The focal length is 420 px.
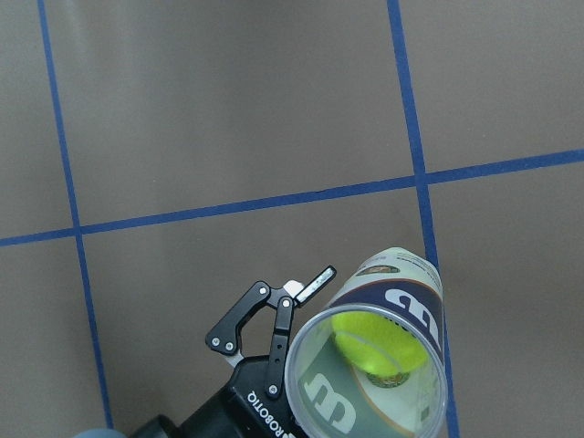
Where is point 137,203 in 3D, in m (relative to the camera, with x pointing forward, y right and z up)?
(0.479, -0.176, 0.016)

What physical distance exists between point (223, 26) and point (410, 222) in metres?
0.270

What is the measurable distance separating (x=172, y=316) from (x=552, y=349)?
0.376m

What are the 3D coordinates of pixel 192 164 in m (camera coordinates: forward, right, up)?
(0.452, -0.106, 0.057)

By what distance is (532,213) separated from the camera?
35.3 centimetres

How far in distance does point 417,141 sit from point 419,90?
0.045 metres

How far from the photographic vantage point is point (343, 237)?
0.406m

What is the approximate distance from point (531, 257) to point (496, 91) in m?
0.143

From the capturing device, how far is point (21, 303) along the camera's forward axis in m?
0.549

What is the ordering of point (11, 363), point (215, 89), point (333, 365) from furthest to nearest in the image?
point (11, 363) → point (215, 89) → point (333, 365)

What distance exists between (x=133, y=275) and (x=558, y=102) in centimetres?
45.6

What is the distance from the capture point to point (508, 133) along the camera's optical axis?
354 millimetres

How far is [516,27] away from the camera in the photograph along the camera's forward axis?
0.346 m

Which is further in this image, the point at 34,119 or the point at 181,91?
the point at 34,119

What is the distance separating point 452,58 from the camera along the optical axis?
0.363m

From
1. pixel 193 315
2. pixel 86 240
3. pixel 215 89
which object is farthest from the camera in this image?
pixel 86 240

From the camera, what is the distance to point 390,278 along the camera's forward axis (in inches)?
9.68

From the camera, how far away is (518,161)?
353 mm

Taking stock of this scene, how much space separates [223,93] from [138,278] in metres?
0.232

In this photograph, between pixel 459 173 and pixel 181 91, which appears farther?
pixel 181 91

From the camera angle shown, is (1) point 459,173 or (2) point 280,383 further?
(1) point 459,173

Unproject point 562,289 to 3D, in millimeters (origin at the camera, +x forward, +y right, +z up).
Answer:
(350, 225, -60)

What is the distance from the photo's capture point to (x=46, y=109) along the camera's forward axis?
510mm
